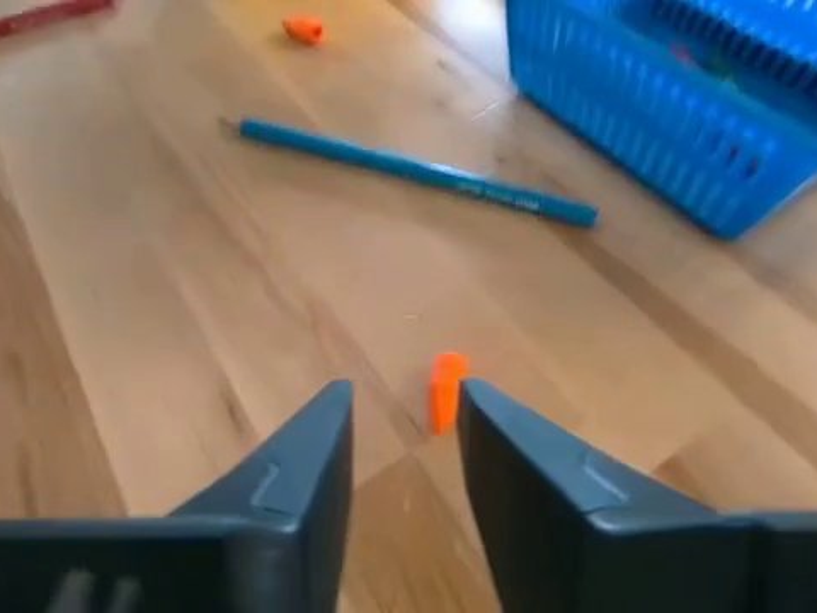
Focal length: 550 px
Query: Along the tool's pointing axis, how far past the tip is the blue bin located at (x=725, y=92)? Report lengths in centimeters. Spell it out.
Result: Nine centimetres.
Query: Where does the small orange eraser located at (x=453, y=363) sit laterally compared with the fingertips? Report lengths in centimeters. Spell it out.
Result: Right two centimetres.
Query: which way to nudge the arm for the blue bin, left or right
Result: Right.
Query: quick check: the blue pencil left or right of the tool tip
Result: Right.
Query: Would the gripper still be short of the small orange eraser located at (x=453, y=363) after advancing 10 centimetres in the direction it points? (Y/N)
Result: N.
